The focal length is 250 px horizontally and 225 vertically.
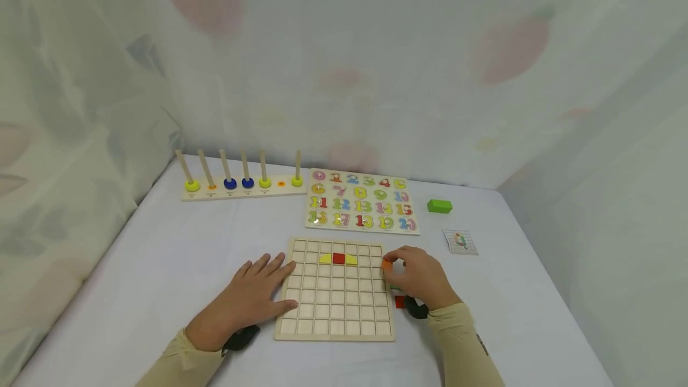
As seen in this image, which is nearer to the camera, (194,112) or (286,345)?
(286,345)

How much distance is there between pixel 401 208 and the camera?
715 millimetres

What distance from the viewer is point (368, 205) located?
70.0 cm

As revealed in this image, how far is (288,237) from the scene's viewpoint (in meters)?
0.58

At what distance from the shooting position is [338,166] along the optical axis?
2.518ft

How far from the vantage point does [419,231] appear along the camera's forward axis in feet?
2.21

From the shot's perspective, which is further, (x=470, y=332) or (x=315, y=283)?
(x=315, y=283)

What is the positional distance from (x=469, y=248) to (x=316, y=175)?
477 millimetres

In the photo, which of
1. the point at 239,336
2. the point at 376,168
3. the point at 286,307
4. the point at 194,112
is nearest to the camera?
the point at 239,336

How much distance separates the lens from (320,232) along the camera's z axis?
23.97 inches

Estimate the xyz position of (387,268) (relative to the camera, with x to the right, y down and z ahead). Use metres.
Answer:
(0.077, 0.179, 0.539)

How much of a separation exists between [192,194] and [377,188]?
1.604 feet

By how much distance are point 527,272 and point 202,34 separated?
0.98 metres

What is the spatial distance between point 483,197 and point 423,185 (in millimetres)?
206

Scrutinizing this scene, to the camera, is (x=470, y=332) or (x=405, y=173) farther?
(x=405, y=173)

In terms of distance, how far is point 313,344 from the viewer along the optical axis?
44.6 cm

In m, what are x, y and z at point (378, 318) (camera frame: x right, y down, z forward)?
(0.055, 0.274, 0.499)

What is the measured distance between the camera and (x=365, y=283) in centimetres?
54.4

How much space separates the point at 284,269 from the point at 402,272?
23.4 cm

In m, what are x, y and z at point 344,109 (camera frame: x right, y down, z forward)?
(-0.018, -0.238, 0.645)

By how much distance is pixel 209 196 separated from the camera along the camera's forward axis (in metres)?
0.62

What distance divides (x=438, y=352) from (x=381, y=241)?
0.27m

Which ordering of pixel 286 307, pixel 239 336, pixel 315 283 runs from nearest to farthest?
pixel 239 336, pixel 286 307, pixel 315 283
